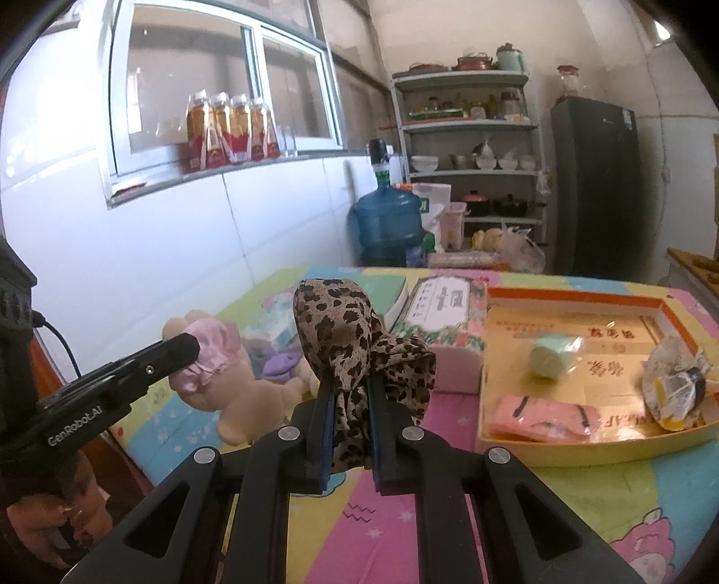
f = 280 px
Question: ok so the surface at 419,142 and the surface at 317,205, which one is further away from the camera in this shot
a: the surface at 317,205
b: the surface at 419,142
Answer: b

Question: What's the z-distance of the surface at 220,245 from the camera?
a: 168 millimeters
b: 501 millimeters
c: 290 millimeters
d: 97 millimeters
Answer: b

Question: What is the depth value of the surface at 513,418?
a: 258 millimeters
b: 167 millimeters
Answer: b

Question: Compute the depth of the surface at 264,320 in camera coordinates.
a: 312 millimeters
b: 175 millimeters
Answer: a

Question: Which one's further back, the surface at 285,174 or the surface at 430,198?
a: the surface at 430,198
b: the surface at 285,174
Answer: a

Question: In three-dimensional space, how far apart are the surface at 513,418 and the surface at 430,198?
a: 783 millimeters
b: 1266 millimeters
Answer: b

